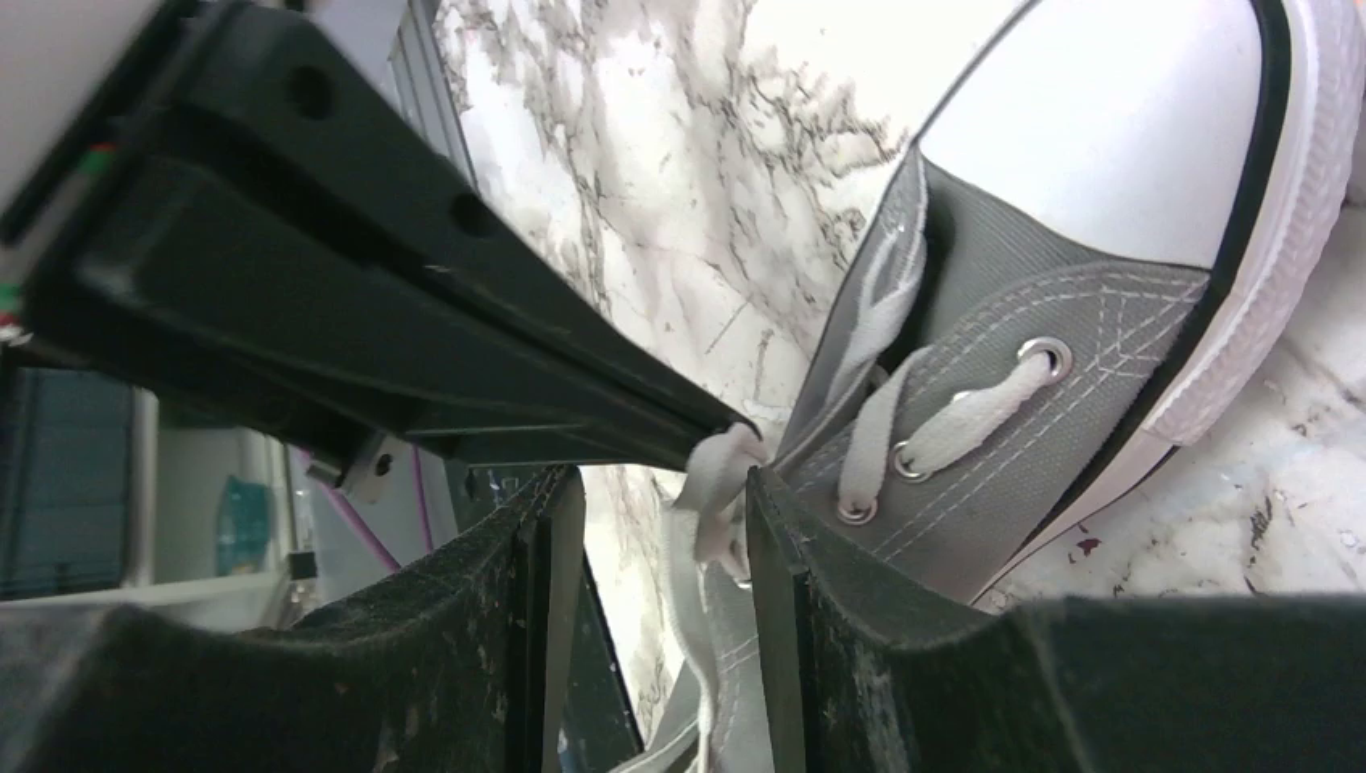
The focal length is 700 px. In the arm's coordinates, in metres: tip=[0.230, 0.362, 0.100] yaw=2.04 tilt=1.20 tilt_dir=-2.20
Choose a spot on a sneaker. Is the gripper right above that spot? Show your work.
Sneaker: at (1107, 210)
Where the gripper would land: (682, 479)
Gap right in the image: about 0.076 m
Gap up in the image: about 0.048 m
Image right, in the arm's axes = (cos(yaw), sin(yaw)) = (cos(2.04), sin(2.04)) = (-0.452, 0.892)
Image up, in the arm's axes = (-sin(yaw), cos(yaw)) = (-0.892, -0.452)
Move = gap right * image right + gap up * image up = 0.076 * (-0.452, 0.892) + 0.048 * (-0.892, -0.452) = (-0.077, 0.046) m
Goal = tip + move = (0.230, 0.362) + (-0.077, 0.046) = (0.153, 0.408) m
Length of the move = sqrt((-0.077)^2 + 0.046^2) = 0.090 m
Lined up (within 0.02 m)? 0.090 >= 0.02, so no
